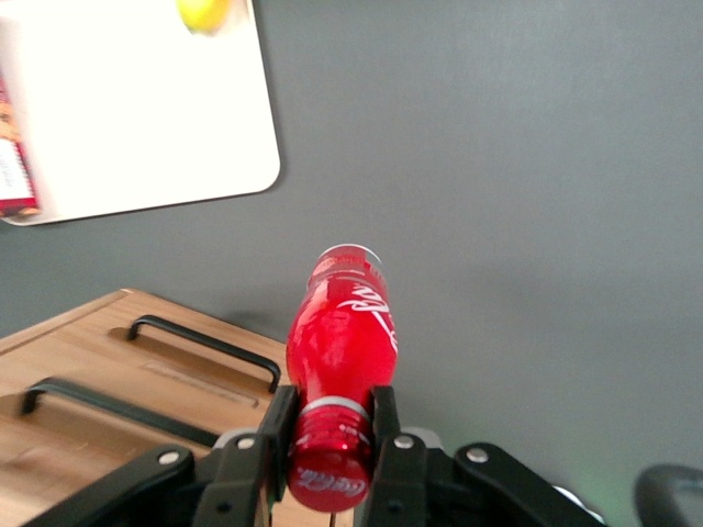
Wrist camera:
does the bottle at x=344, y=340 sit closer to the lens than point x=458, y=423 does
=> Yes.
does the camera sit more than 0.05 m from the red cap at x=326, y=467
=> Yes.
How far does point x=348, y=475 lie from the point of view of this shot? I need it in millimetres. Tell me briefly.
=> The depth of point x=348, y=475 is 122 mm.
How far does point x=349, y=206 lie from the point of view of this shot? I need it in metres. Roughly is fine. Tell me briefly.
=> Point x=349, y=206 lies at roughly 0.53 m from the camera.
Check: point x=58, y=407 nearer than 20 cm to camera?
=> No.
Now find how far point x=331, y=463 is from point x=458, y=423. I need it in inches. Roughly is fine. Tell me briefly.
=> Point x=458, y=423 and point x=331, y=463 are 21 in apart.
